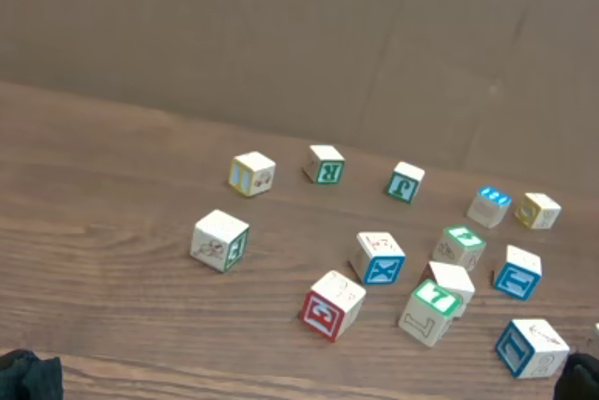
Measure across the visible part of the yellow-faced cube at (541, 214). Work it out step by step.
Real size ~ 3.9 cm
Opposite edges: (522, 201), (553, 222)
Apparent size = sqrt((553 - 522)**2 + (222 - 201)**2) = 37 px
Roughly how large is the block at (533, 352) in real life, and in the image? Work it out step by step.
Real size ~ 4.3 cm
Opposite edges: (509, 324), (552, 373)
Apparent size = sqrt((552 - 509)**2 + (373 - 324)**2) = 65 px
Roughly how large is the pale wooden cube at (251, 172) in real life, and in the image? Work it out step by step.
Real size ~ 4.2 cm
Opposite edges: (248, 195), (255, 151)
Apparent size = sqrt((255 - 248)**2 + (195 - 151)**2) = 45 px
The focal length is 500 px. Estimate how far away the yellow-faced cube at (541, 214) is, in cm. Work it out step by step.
Depth = focal length * real size / apparent size = 500 * 3.9 / 37 = 52.7 cm
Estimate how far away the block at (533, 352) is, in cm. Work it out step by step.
Depth = focal length * real size / apparent size = 500 * 4.3 / 65 = 33.1 cm
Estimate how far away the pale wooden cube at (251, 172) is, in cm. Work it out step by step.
Depth = focal length * real size / apparent size = 500 * 4.2 / 45 = 46.7 cm
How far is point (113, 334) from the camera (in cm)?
30.2
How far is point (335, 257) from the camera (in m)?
0.424
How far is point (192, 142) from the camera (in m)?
0.544
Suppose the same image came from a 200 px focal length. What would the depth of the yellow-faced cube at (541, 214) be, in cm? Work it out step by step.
Depth = focal length * real size / apparent size = 200 * 3.9 / 37 = 21.1 cm
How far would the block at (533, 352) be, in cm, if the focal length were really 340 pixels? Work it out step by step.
Depth = focal length * real size / apparent size = 340 * 4.3 / 65 = 22.5 cm
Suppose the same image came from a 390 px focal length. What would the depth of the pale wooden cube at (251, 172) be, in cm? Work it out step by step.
Depth = focal length * real size / apparent size = 390 * 4.2 / 45 = 36.4 cm
